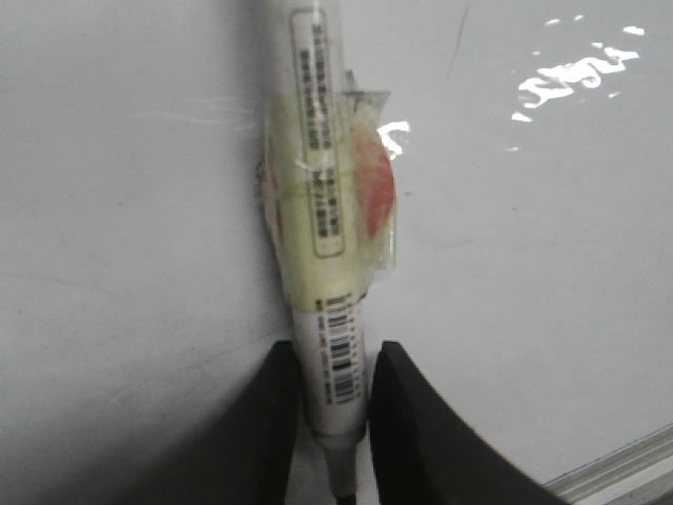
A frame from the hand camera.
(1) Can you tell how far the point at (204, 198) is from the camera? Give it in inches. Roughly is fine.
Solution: 4 inches.
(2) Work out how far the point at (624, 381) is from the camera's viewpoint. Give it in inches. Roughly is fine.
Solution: 6 inches.
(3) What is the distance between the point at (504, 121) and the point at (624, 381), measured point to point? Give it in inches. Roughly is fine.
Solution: 3 inches.
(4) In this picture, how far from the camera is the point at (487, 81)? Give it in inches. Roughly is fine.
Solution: 5 inches.
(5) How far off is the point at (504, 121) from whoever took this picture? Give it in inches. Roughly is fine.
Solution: 5 inches.
